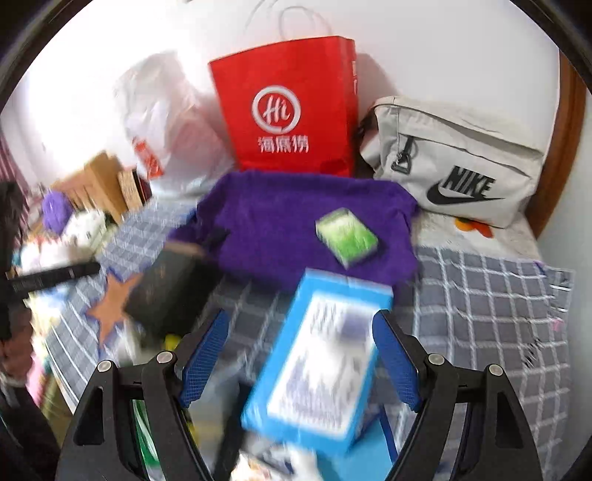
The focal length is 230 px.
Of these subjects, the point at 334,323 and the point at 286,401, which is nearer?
the point at 286,401

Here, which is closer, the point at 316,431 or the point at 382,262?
the point at 316,431

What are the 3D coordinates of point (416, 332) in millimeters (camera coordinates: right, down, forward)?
(130, 90, 220)

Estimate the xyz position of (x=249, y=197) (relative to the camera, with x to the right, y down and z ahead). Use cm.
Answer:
(-9.5, -10.2, 41.4)

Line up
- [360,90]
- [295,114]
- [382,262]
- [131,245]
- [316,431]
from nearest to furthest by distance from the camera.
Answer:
[316,431], [382,262], [295,114], [360,90], [131,245]

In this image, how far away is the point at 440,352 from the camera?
0.192 metres

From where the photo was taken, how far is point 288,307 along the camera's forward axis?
0.266 metres

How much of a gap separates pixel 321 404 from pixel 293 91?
1.275ft

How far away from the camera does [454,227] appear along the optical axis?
1.050 feet

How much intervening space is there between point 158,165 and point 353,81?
1.312 ft

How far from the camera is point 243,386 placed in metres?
0.207

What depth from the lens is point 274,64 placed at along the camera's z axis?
0.846ft

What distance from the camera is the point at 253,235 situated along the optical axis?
0.350m

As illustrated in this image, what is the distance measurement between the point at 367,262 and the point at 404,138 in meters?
0.206

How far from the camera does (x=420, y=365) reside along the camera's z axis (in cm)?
6.0

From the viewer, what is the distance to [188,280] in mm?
247

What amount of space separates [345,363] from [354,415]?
0.147ft
